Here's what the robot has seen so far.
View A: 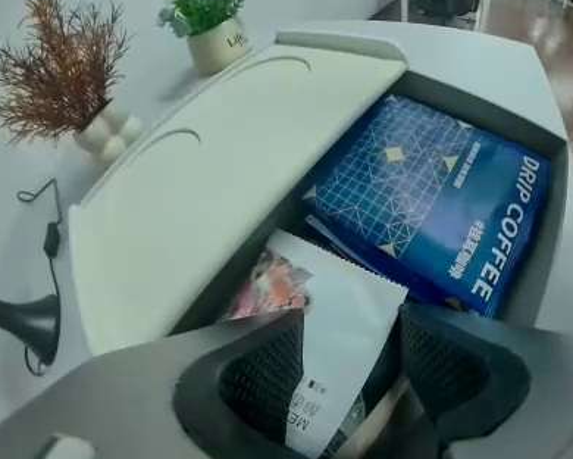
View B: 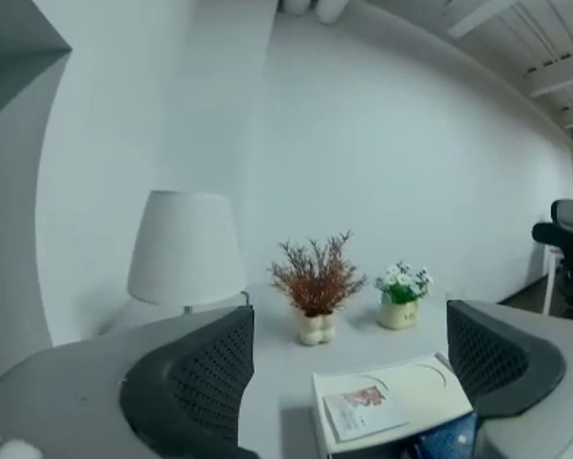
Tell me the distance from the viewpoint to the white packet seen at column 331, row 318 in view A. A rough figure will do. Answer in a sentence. The estimated depth of the white packet seen at column 331, row 318 in view A from the camera is 103 millimeters.
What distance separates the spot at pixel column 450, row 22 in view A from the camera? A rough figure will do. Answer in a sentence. Relative to the camera, the spot at pixel column 450, row 22 in view A sits at a depth of 1024 millimeters.
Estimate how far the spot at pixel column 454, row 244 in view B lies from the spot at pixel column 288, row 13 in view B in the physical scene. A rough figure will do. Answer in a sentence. The segment joining the spot at pixel column 288, row 13 in view B and the spot at pixel column 454, row 244 in view B has a length of 2081 millimeters.
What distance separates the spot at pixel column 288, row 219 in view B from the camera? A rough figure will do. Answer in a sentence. The range from the camera to the spot at pixel column 288, row 219 in view B is 1216 millimeters.
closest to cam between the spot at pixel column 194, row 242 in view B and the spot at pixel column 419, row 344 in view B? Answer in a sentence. Of the spot at pixel column 194, row 242 in view B and the spot at pixel column 419, row 344 in view B, the camera is closer to the spot at pixel column 194, row 242 in view B.
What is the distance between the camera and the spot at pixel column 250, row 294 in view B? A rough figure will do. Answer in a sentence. The camera sees the spot at pixel column 250, row 294 in view B at a depth of 860 millimeters.
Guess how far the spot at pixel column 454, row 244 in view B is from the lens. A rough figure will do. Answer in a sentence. The depth of the spot at pixel column 454, row 244 in view B is 1427 millimeters.
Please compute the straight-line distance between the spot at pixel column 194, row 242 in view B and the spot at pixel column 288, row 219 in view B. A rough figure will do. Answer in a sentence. Measured point to point, the spot at pixel column 194, row 242 in view B and the spot at pixel column 288, row 219 in view B are 893 millimeters apart.
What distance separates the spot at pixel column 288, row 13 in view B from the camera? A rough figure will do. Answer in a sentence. From the look of it, the spot at pixel column 288, row 13 in view B is 1033 millimeters from the camera.
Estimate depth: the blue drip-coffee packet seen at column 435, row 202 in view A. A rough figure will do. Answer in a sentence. The blue drip-coffee packet seen at column 435, row 202 in view A lies at roughly 89 millimeters from the camera.
